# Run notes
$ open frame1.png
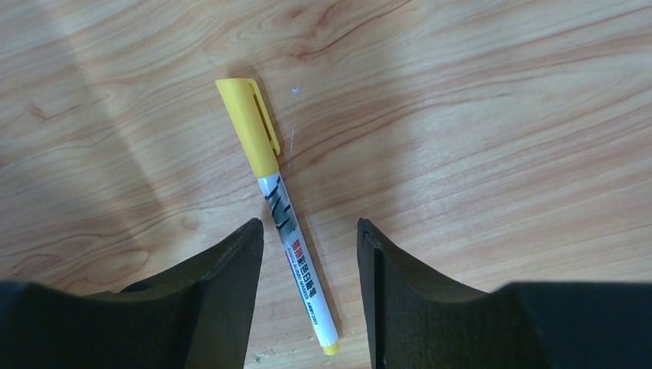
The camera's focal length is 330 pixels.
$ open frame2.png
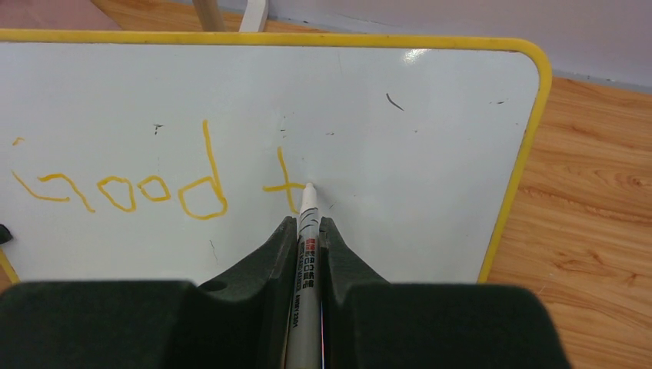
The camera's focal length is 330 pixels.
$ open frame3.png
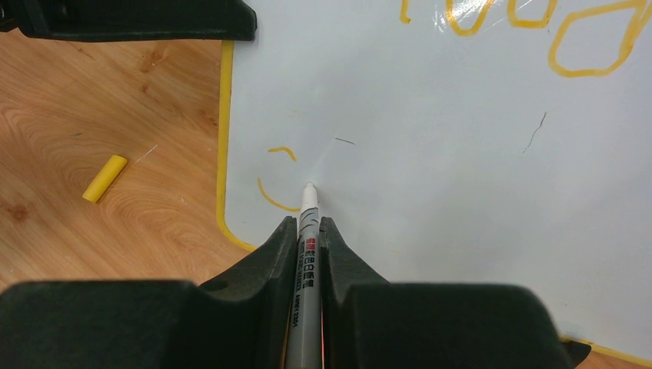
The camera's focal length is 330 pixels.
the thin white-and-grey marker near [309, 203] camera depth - 6.4 inches
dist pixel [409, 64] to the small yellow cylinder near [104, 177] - 9.7 inches
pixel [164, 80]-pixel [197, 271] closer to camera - pixel [197, 271]
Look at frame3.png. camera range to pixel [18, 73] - 11.6 inches
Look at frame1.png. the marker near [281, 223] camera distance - 5.7 inches
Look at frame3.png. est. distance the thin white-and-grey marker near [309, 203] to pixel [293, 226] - 1.1 inches
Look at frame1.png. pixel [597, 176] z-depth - 5.2 inches
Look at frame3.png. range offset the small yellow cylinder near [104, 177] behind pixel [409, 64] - 4.4 inches
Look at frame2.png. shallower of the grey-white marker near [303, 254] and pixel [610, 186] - the grey-white marker near [303, 254]
